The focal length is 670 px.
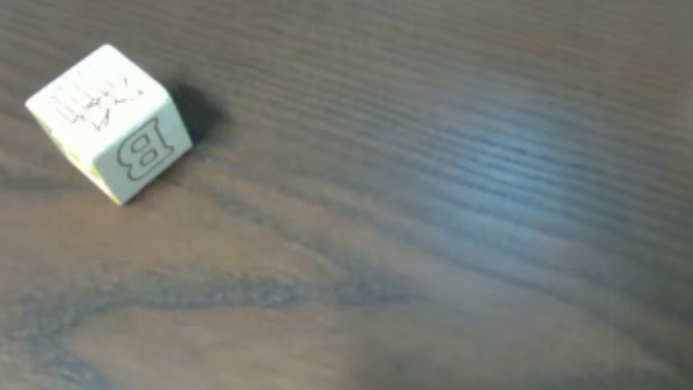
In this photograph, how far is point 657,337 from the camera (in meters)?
0.185

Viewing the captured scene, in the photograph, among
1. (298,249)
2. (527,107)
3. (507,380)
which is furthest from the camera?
(527,107)

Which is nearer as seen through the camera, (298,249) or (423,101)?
(298,249)

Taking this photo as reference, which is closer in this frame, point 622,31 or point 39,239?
point 39,239

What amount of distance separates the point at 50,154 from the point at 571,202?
0.559 feet

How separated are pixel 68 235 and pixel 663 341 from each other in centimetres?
18.3

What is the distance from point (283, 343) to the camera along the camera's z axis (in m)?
0.191

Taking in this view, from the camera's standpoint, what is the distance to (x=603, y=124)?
0.223 m

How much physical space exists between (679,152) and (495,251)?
0.246 ft

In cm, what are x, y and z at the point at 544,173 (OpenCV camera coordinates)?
(6.5, -0.7, 21.5)

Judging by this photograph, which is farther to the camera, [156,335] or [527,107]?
[527,107]

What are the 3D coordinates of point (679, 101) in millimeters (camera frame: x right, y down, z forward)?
(118, -33, 227)

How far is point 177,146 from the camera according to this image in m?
0.218

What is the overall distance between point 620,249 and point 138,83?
154 millimetres

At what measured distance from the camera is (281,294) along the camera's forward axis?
19.9 cm

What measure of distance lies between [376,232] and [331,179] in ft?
0.080

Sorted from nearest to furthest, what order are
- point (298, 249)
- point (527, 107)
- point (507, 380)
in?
point (507, 380) → point (298, 249) → point (527, 107)

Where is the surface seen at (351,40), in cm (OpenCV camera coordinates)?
(0.2, -5.6, 24.7)

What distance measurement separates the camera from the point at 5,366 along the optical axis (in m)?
0.193

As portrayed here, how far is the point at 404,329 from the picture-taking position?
191mm

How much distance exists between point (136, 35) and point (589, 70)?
0.165 meters

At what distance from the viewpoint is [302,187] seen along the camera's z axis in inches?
8.54

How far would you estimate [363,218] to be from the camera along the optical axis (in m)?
0.210
